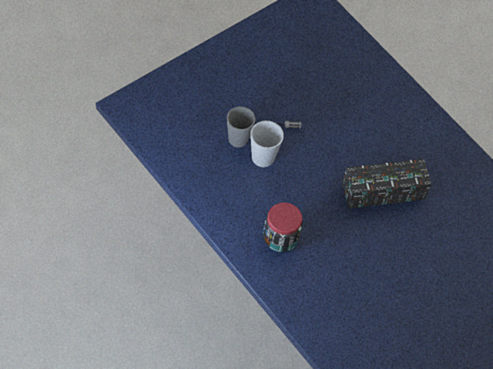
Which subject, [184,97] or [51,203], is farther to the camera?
[51,203]

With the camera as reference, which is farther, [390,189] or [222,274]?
[222,274]

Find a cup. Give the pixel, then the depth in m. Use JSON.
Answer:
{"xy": [265, 142], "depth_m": 3.087}

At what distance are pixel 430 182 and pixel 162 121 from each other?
0.672 metres

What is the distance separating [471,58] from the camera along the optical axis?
13.879 ft

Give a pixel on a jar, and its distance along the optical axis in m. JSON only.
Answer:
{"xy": [283, 227], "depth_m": 2.888}

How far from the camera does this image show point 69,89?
13.244ft

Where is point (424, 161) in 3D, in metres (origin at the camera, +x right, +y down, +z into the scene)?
(0.426, -0.054, 3.036)

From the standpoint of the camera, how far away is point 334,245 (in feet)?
9.795

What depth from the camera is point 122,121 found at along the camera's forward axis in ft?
10.221

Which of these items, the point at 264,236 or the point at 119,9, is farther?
the point at 119,9

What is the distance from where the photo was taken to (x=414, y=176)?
301.3 centimetres

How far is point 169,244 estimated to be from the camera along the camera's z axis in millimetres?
3780

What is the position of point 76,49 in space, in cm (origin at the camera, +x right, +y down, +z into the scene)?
(-55.2, -44.0, 411.9)

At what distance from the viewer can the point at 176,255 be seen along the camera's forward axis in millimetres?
3763

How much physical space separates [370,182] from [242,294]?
2.783 ft

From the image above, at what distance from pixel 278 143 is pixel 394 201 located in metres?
0.312

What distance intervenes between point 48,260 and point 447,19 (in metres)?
1.604

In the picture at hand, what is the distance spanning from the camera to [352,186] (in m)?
2.985
